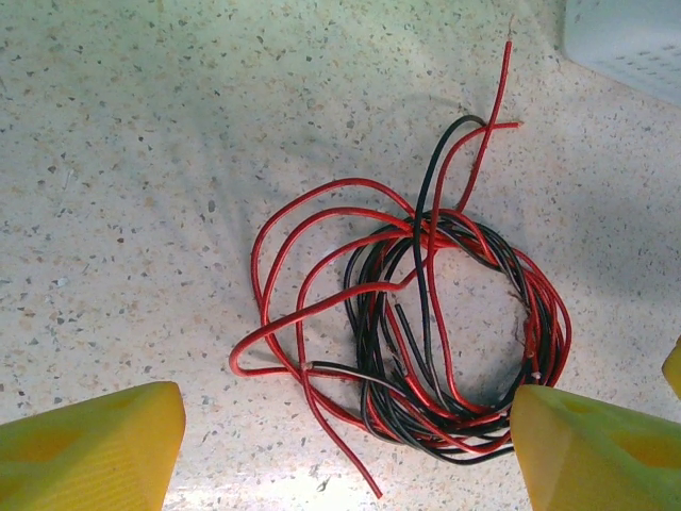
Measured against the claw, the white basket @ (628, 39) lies right.
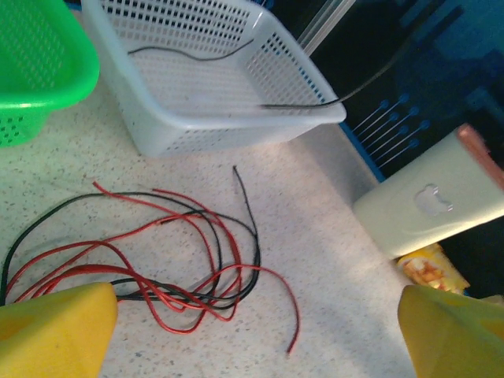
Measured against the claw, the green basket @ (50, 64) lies left.
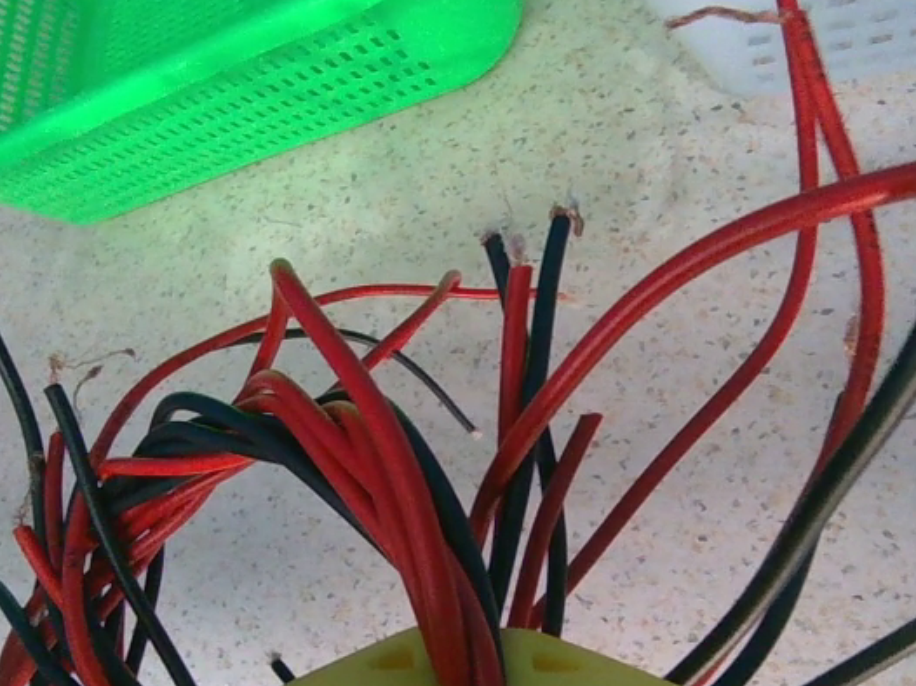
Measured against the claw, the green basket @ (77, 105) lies left.
